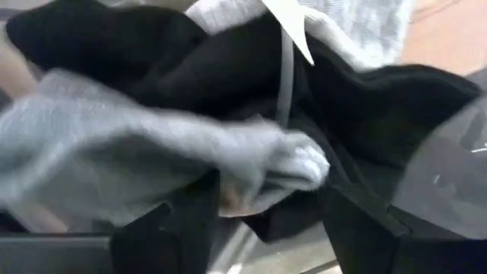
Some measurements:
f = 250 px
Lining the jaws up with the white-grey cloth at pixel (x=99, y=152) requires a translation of 0.06m left and 0.02m up.
